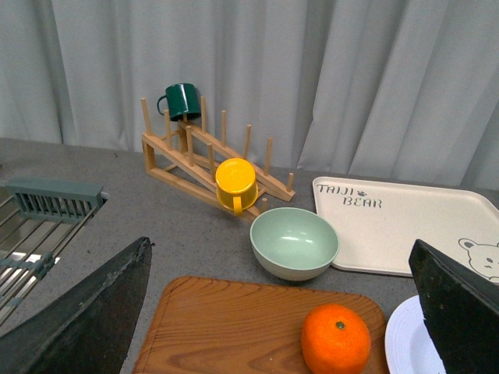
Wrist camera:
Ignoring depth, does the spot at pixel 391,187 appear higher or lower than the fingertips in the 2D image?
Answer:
Higher
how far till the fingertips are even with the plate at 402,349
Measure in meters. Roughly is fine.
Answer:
Around 0.14 meters
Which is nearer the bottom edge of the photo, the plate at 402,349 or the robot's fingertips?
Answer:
The plate at 402,349
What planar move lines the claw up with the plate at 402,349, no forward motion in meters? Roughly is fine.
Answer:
0.17 meters right, then 0.28 meters down
